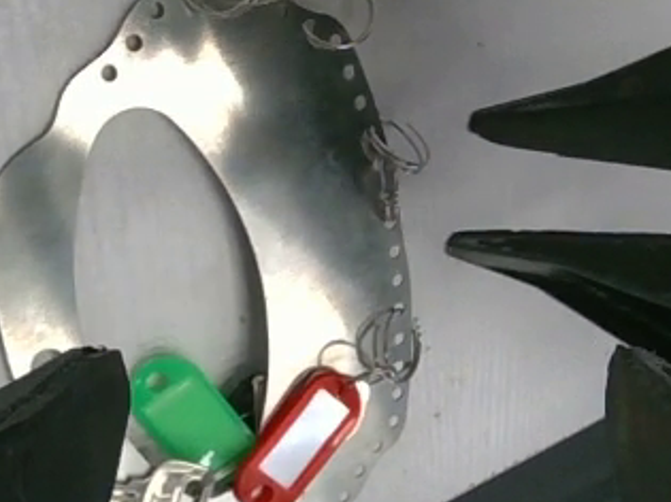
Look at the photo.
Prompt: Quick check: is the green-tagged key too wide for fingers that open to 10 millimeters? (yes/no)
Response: Yes.

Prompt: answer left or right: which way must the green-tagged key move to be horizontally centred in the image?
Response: Right.

